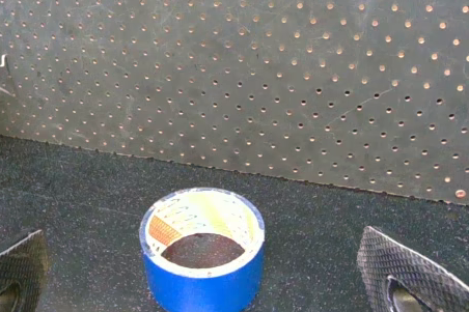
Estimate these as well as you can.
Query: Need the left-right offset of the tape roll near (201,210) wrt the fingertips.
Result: Left 5 mm
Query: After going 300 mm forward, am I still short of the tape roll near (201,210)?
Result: No
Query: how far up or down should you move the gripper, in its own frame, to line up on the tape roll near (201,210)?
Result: Down 128 mm
